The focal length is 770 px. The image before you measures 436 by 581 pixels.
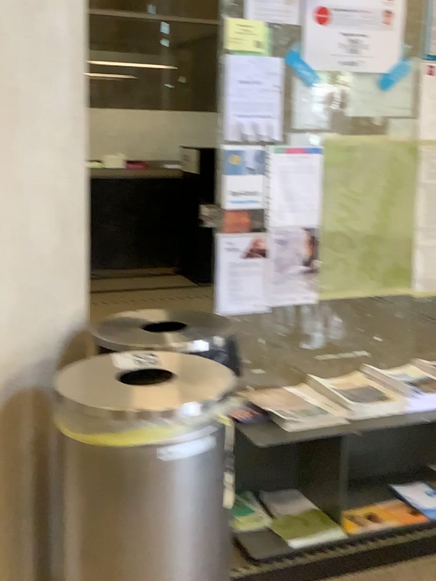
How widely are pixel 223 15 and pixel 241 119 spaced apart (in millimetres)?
366

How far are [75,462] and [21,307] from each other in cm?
37

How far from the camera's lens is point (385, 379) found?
2918mm

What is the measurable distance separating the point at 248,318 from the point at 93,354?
3.68 ft

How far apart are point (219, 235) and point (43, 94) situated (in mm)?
1121

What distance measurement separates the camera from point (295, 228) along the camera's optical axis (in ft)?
9.27

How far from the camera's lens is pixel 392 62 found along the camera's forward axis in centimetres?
283

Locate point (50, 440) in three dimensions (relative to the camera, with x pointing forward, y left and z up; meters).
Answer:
(1.88, 0.40, -0.36)

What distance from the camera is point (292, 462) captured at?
3.01 metres

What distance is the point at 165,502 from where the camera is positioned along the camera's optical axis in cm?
147

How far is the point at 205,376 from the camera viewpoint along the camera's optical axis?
164 cm

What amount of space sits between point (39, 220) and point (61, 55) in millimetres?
415

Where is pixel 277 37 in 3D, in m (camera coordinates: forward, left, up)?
(2.65, -0.21, 0.90)

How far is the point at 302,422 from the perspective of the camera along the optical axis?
2.61m

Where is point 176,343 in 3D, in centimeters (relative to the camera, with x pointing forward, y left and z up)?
(185, 10, -13)

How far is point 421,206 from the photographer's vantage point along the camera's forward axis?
3001 mm

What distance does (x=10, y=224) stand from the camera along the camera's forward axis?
1.62 metres
